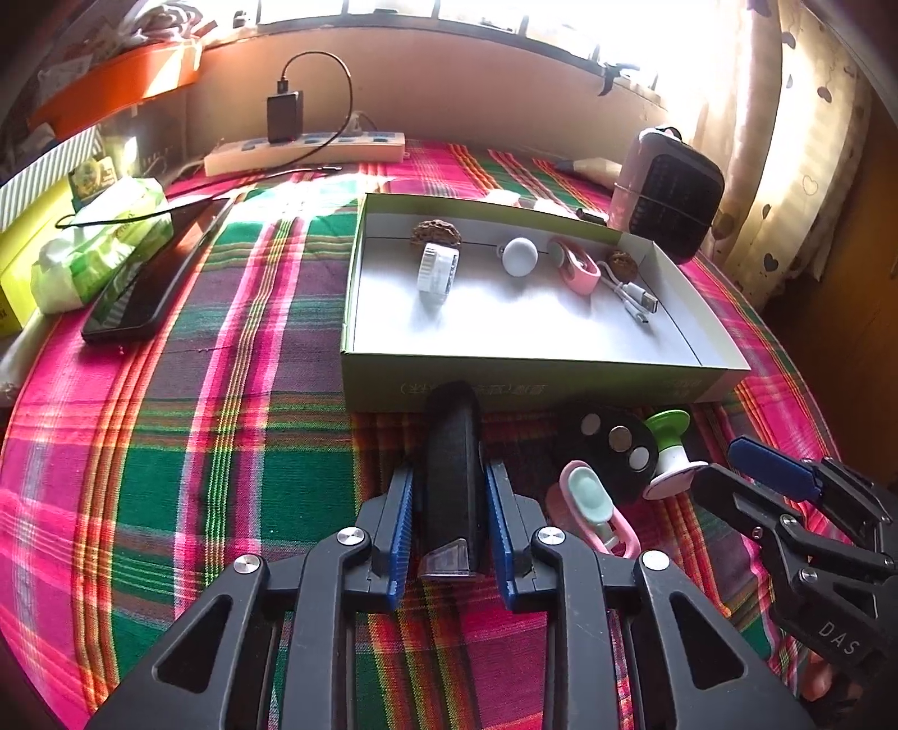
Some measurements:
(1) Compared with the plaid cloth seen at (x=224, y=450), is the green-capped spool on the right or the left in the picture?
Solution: right
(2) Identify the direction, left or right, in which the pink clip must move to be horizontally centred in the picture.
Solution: left
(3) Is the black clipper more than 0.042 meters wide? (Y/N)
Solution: N
